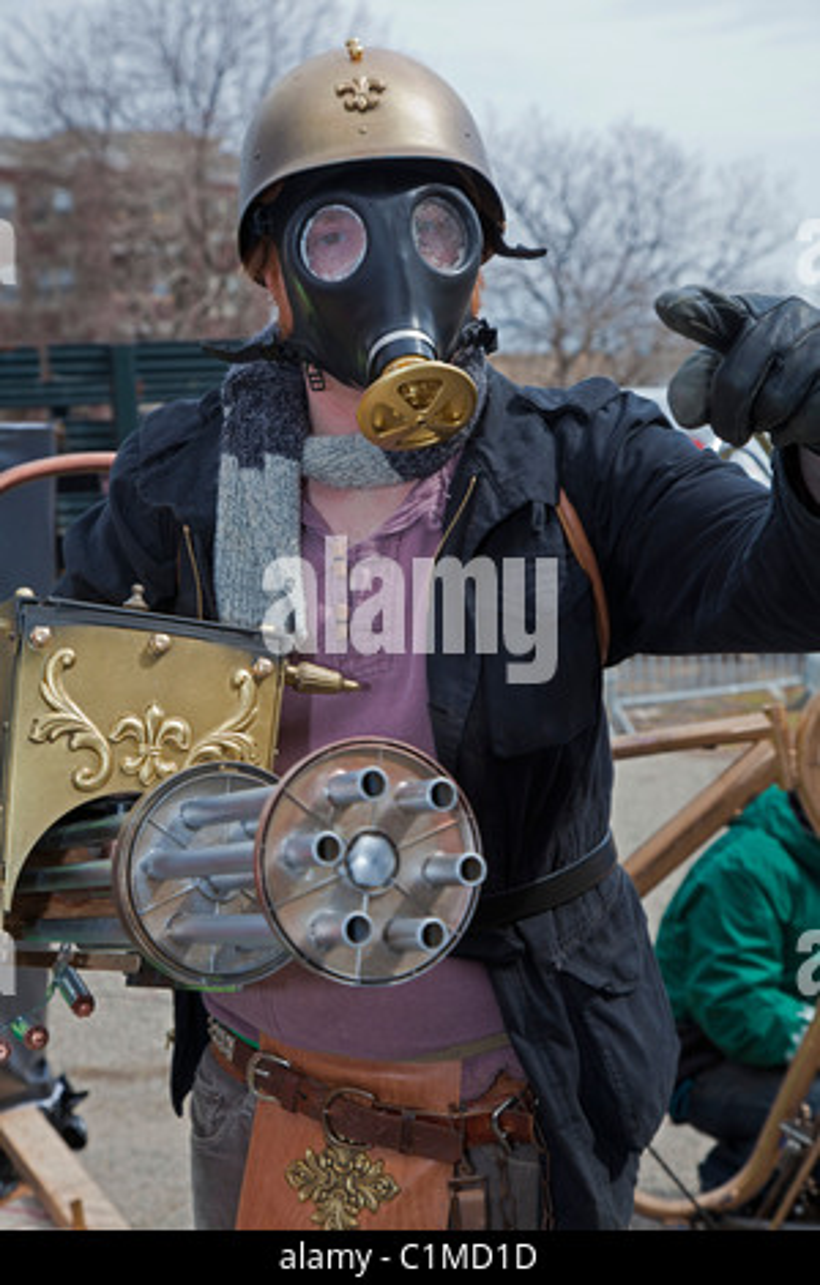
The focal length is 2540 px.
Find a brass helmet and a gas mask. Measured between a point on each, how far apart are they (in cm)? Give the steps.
Brass helmet: pixel (364, 129), depth ≈ 248.4 cm
Gas mask: pixel (384, 296), depth ≈ 238.6 cm
Difference in the image plane ≈ 17.8 cm
Depth difference = 248.4 - 238.6 = 9.8 cm
Distance = √(difference in the image plane² + depth difference²) = √(17.8² + 9.8²) = 20.3 cm
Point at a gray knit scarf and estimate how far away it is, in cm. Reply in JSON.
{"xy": [277, 490], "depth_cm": 258.9}
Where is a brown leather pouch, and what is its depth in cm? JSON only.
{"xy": [340, 1168], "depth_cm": 265.5}
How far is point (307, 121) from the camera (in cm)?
251.9
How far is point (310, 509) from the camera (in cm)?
263.2
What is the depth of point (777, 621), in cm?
232.2
